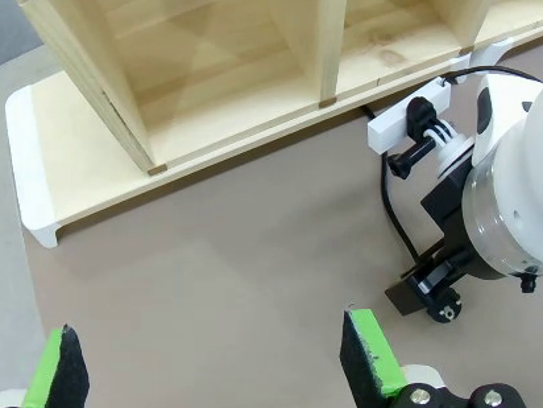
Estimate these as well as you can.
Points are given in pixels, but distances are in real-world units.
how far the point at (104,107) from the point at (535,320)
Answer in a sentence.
A straight line from the point at (104,107) to the point at (535,320) would be 488 millimetres long.

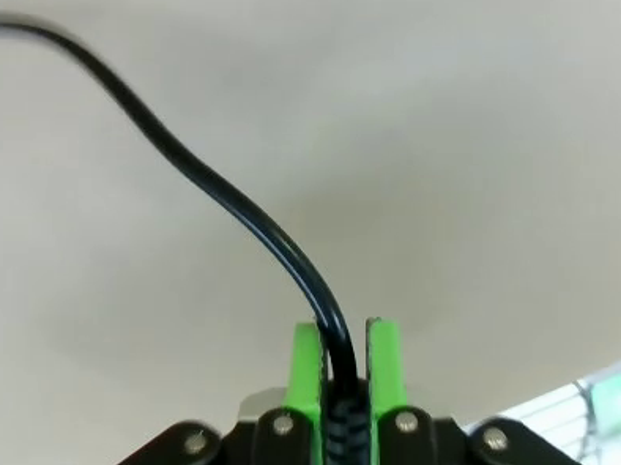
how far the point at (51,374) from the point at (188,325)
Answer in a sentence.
A straight line from the point at (51,374) to the point at (188,325) would be 101 millimetres long.

